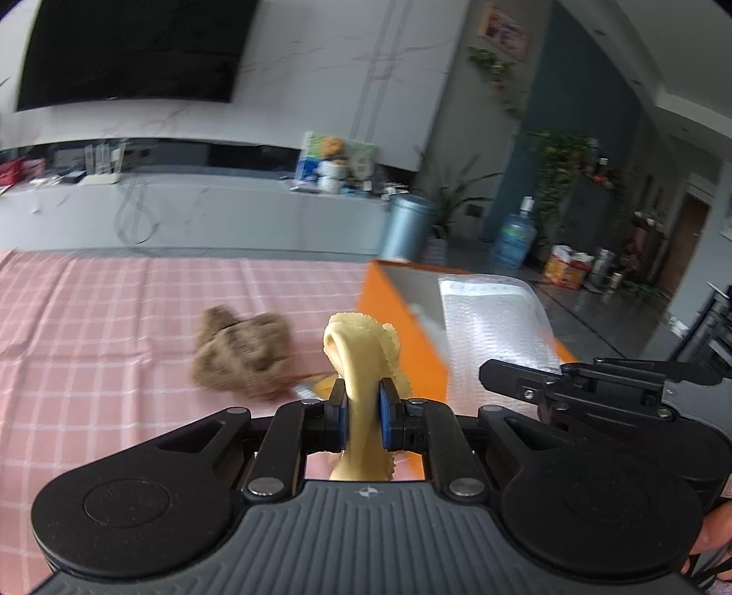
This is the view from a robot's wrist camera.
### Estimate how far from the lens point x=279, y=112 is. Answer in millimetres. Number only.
1477

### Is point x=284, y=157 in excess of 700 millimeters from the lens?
yes

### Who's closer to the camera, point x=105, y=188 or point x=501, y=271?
point x=105, y=188

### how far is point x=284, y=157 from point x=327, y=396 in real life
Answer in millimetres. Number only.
1615

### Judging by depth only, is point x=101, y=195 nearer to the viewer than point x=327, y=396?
no

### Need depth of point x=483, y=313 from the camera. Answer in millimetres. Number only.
203

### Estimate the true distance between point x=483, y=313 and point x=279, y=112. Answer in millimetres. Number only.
1687

